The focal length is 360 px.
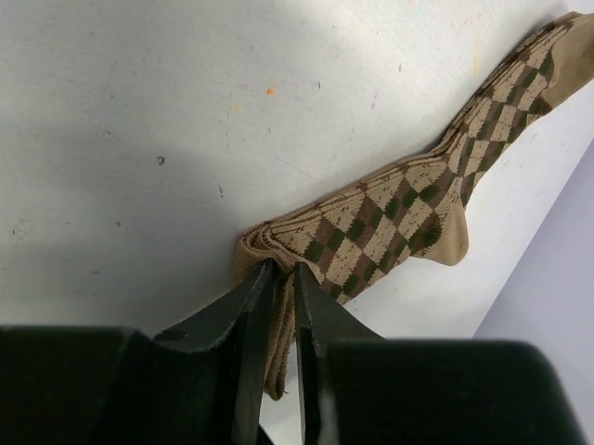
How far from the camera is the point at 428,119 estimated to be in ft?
0.63

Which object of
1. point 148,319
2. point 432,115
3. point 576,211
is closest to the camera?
point 148,319

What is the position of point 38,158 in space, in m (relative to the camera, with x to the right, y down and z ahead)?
(-0.062, -0.016, 0.087)

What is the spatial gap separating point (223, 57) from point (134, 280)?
7.6 cm

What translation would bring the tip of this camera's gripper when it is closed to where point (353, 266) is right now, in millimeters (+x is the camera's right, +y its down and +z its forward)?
(36, 4, 44)

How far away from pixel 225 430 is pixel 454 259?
9.76 inches

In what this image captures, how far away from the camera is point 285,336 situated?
0.16 m

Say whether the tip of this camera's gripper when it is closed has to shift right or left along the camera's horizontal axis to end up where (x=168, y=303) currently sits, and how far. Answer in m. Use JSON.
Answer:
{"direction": "left", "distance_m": 0.041}

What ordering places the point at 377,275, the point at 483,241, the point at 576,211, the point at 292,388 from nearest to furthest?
the point at 377,275 → the point at 292,388 → the point at 483,241 → the point at 576,211

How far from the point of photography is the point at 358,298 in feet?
0.78

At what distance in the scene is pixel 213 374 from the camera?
51 millimetres

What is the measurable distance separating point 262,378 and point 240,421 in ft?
0.14

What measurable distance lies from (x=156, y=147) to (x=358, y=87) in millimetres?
85

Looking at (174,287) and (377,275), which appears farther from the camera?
(377,275)

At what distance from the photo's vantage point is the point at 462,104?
20.9 cm

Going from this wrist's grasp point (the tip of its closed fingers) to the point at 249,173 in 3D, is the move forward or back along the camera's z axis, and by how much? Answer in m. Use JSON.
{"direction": "back", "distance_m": 0.018}

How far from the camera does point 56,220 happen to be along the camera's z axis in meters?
0.10

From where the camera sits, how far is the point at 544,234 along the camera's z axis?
567mm

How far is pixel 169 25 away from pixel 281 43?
3.7cm

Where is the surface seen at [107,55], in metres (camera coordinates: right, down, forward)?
(-0.045, -0.041, 0.086)

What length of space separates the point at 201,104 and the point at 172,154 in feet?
0.06

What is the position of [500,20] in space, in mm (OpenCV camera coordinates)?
(111, -110, 194)

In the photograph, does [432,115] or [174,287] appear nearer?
[174,287]

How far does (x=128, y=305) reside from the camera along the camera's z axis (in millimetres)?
123

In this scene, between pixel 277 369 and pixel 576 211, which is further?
pixel 576 211

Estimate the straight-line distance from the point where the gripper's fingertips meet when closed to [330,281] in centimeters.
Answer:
4.5

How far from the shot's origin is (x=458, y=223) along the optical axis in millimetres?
250
